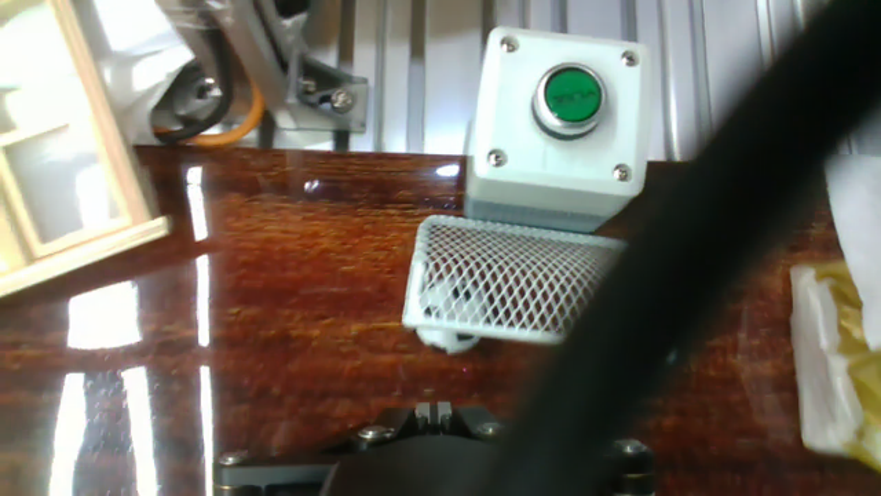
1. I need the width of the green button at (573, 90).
Around 2.3cm
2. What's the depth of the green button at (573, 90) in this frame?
Around 25.3cm
